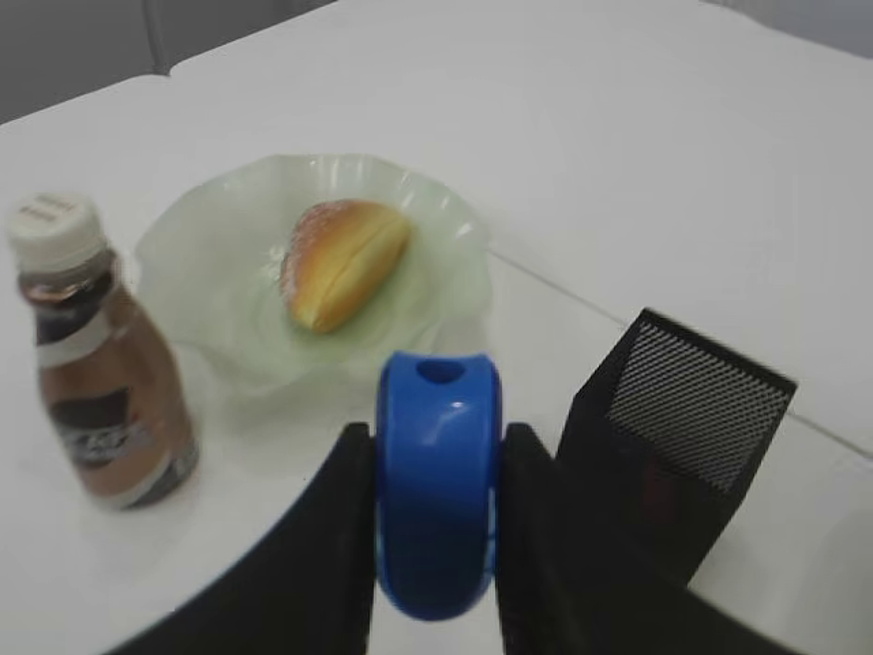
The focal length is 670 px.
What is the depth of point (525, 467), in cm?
9.8
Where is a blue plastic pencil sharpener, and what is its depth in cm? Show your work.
Position in the image: (437, 479)
Edge pixels: (438, 356), (438, 621)
Apparent size = 621 - 356 = 265 px
True size ≈ 4.3 cm
Depth = focal length × true size / apparent size = 670 × 4.3 / 265 = 10.9 cm
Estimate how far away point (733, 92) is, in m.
0.714
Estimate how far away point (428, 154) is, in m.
0.608
